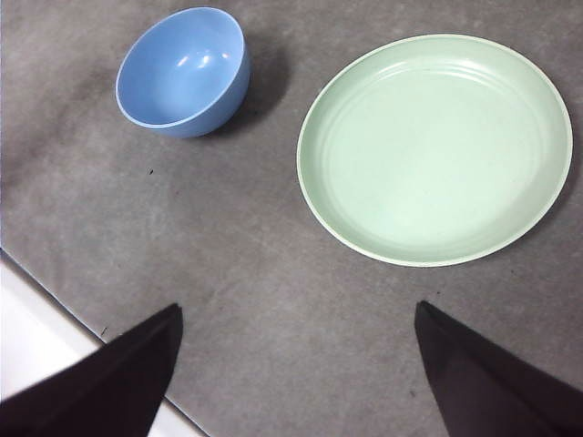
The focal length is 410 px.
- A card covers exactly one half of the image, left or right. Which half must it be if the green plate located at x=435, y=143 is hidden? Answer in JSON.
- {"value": "right"}
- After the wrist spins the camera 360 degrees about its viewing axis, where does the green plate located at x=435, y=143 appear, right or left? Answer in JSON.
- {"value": "right"}
